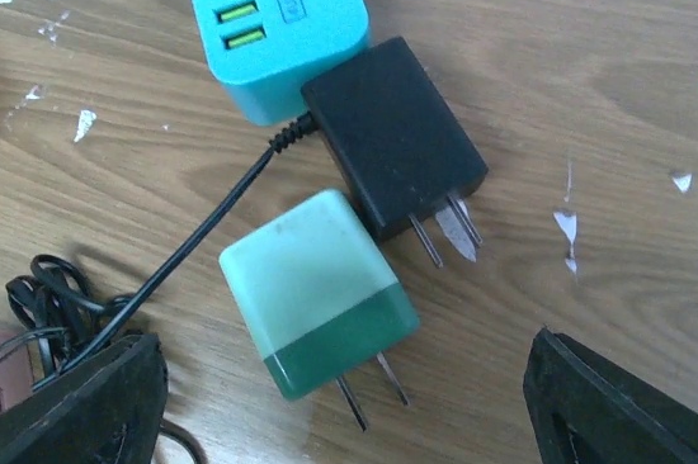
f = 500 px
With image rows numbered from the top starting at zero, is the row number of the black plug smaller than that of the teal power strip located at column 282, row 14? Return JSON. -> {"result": "no"}
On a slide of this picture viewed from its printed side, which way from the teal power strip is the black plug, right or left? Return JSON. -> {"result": "right"}
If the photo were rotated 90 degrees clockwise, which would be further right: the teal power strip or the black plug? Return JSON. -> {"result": "the teal power strip"}
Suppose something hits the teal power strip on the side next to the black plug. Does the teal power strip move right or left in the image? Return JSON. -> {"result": "left"}
